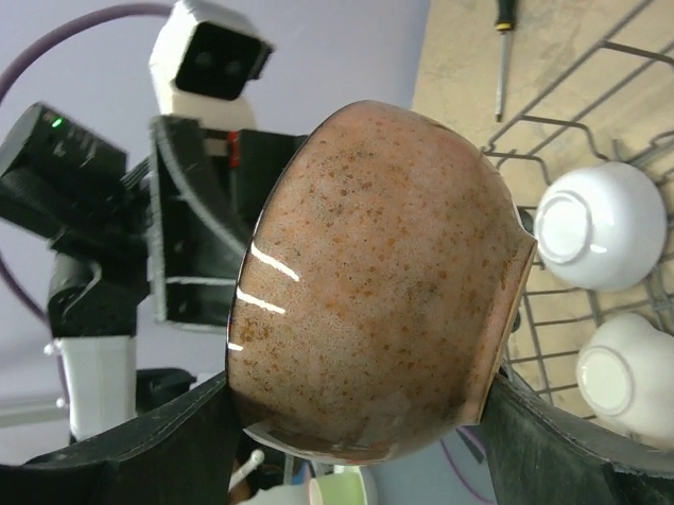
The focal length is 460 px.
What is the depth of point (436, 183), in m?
0.12
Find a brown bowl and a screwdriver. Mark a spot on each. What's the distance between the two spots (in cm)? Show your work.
Brown bowl: pixel (387, 262), depth ≈ 11.1 cm
Screwdriver: pixel (505, 21), depth ≈ 49.8 cm
Offset across the image ≈ 29.8 cm
Depth offset = 49.8 − 11.1 = 38.7 cm
Distance = √(offset across the image² + depth offset²) = √(29.8² + 38.7²) = 48.8 cm
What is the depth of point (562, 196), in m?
0.38
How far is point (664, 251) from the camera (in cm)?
35.9
